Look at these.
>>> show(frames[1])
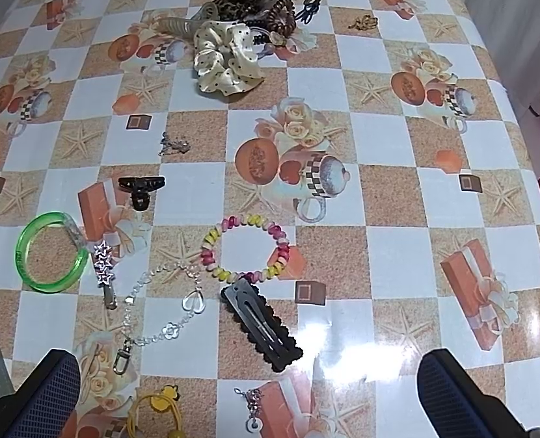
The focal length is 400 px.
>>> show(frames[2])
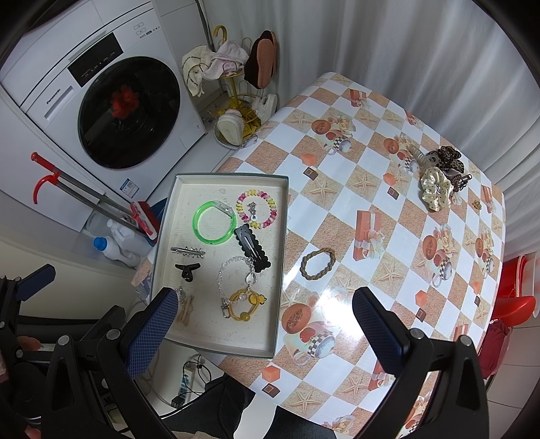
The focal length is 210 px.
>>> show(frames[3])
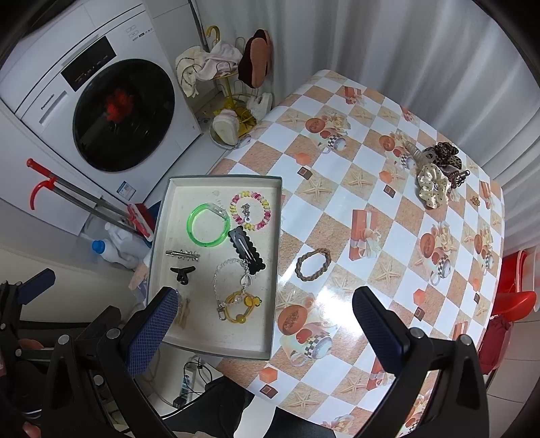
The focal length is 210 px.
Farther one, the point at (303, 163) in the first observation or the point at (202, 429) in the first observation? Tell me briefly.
That's the point at (303, 163) in the first observation.
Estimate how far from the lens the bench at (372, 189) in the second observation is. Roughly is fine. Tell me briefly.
It's 362 millimeters away.
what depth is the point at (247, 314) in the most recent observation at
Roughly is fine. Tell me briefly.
It's 303 millimeters away.
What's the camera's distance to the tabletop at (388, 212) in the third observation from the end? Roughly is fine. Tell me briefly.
Somewhere near 360 millimeters.
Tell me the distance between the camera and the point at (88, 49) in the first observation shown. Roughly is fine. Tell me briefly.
I'd say 450 millimeters.
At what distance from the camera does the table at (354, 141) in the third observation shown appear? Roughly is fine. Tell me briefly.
Roughly 393 millimeters from the viewpoint.
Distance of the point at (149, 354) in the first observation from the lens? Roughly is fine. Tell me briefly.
Roughly 301 millimeters from the viewpoint.
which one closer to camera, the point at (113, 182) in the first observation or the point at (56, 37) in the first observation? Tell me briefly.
The point at (113, 182) in the first observation is closest.
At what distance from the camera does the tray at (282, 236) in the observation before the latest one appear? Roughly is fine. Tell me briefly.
325 millimeters.
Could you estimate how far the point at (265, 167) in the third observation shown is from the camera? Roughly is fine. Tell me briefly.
381 millimeters.
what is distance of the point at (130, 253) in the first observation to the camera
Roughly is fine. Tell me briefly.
Maybe 337 millimeters.
